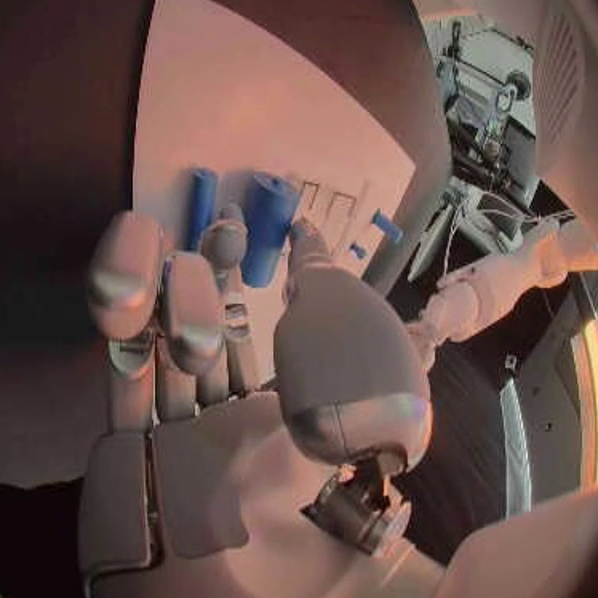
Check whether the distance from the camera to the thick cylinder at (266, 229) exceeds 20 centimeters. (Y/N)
N
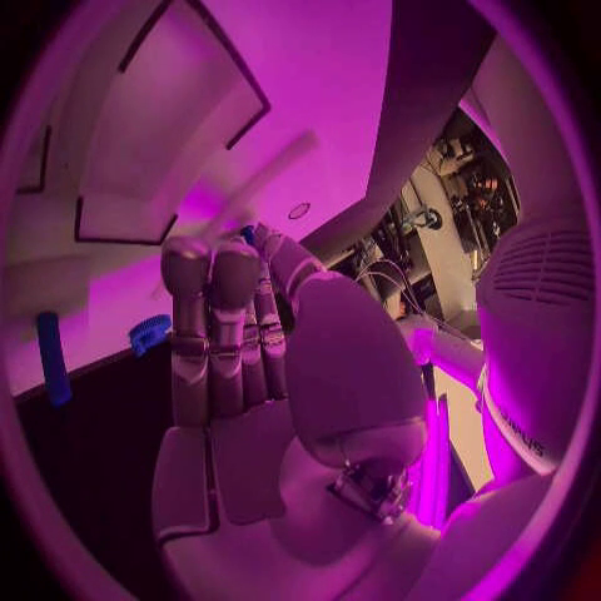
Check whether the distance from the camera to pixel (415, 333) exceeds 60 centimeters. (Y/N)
N
